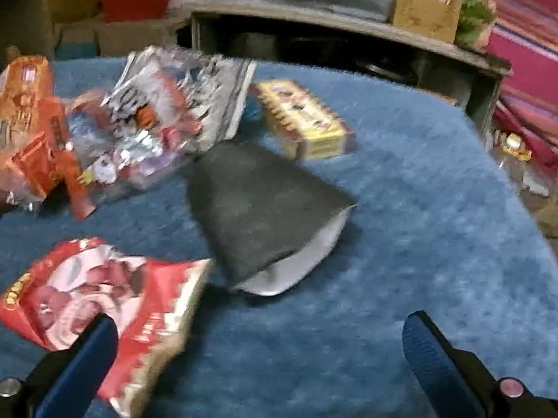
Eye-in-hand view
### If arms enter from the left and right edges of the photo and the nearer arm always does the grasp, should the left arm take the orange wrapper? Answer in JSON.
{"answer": "yes"}

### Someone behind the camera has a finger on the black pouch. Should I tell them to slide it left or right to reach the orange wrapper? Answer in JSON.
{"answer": "left"}

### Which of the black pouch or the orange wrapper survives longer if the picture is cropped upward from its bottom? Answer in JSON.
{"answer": "the orange wrapper"}

